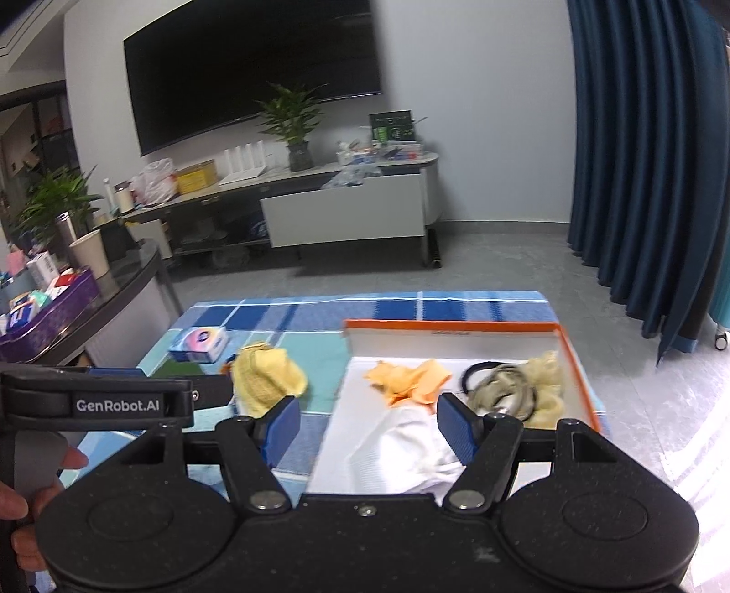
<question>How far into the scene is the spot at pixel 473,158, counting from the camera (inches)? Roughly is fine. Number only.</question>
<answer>57</answer>
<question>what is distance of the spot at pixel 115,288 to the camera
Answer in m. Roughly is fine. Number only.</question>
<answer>0.55</answer>
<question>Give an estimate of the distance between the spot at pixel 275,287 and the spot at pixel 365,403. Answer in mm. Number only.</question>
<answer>1194</answer>
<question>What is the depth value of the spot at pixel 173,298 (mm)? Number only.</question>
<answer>823</answer>
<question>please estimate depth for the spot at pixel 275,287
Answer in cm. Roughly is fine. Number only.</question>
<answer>143</answer>
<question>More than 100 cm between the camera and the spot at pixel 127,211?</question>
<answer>Yes</answer>
